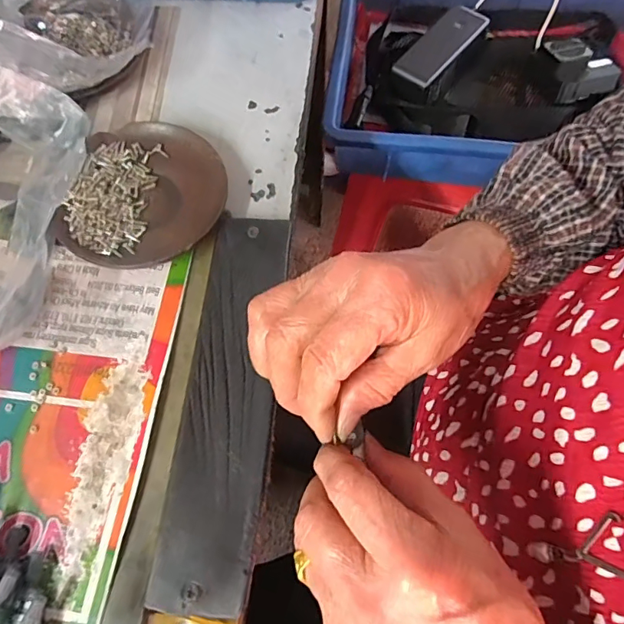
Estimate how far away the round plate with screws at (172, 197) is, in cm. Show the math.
Endpoints: (57, 211), (223, 209)
True span ≈ 11.3 cm
Span in pixels = sqrt((223 - 57)^2 + (211 - 209)^2) = 166 px
Focal length ≈ 470 px
Distance = focal length * true span / span in pixels = 470 * 11.3 / 166 = 32.0 cm
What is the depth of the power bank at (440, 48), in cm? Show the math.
Endpoints: (474, 10), (405, 80)
True span ≈ 11.0 cm
Span in pixels = sqrt((474 - 405)^2 + (80 - 10)^2) = 98 px
Distance = focal length * true span / span in pixels = 470 * 11.0 / 98 = 52.8 cm
